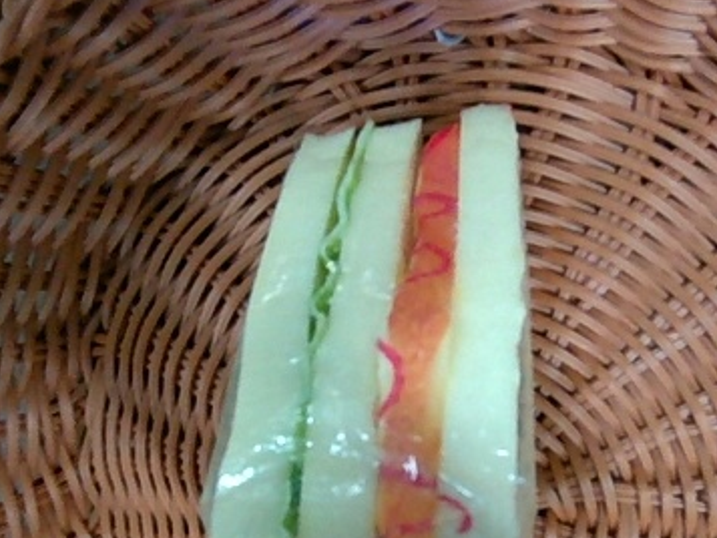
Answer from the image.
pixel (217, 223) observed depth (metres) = 0.201
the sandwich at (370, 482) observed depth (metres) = 0.118
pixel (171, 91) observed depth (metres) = 0.186
